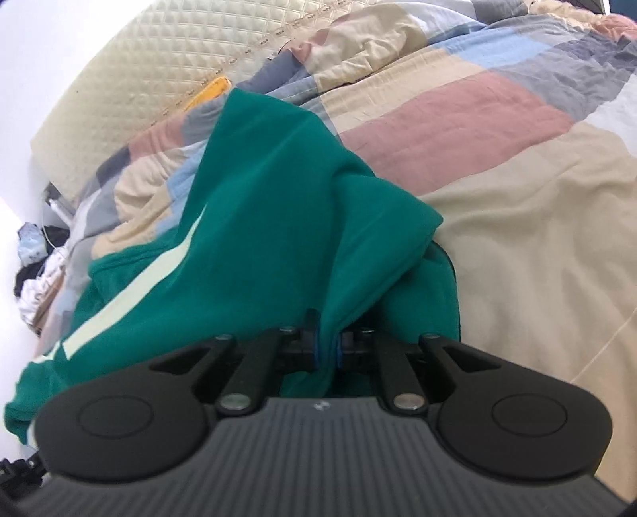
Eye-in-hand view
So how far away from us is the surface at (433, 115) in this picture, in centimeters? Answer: 30.1
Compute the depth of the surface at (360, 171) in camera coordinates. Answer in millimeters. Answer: 203
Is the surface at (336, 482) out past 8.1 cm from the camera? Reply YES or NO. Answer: NO.
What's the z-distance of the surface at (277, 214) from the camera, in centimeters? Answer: 18.9
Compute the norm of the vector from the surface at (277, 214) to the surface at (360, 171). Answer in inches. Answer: 2.6
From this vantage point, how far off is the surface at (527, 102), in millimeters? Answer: 249
